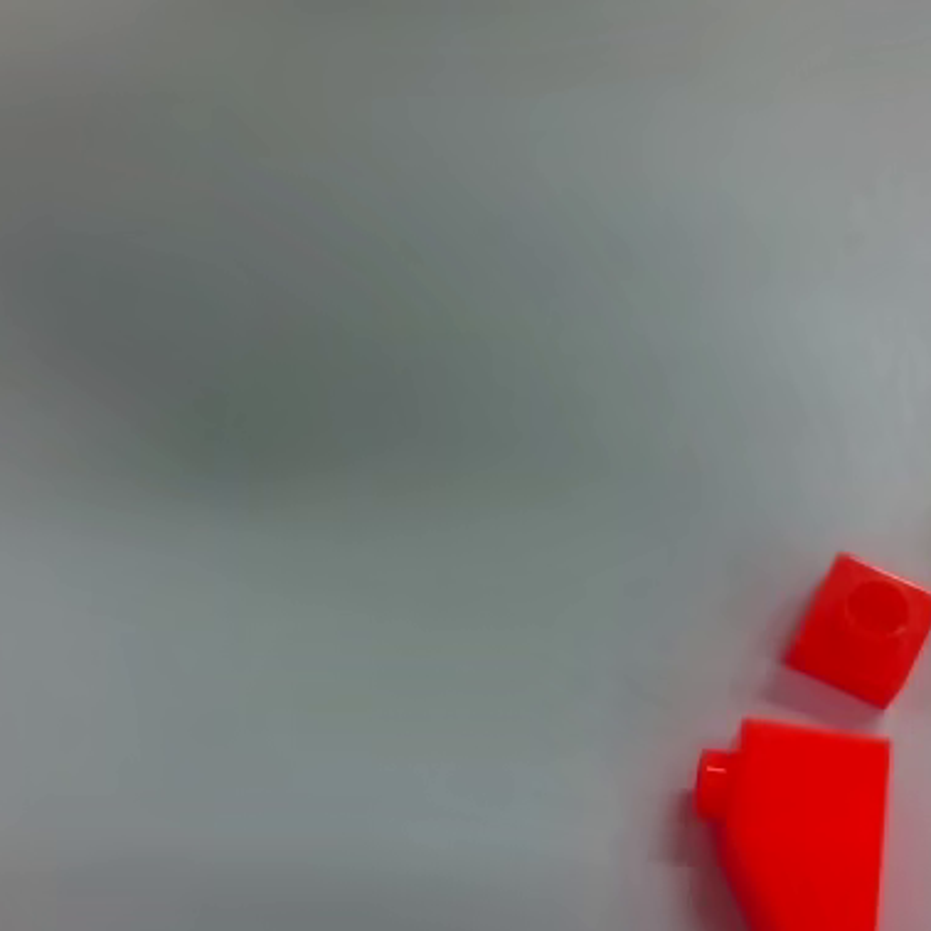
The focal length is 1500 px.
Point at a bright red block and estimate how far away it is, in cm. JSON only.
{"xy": [809, 850], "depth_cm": 19.3}
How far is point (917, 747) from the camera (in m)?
0.208
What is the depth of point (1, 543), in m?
0.231
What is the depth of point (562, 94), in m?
0.248
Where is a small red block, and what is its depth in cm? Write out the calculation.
Pixel: (865, 629)
Endpoints: (834, 688), (890, 576)
Span in pixels = √((890 - 834)² + (688 - 576)²) = 125 px
Real span ≈ 1.7 cm
Depth = focal length × real span / span in pixels = 1500 × 1.7 / 125 = 20.4 cm
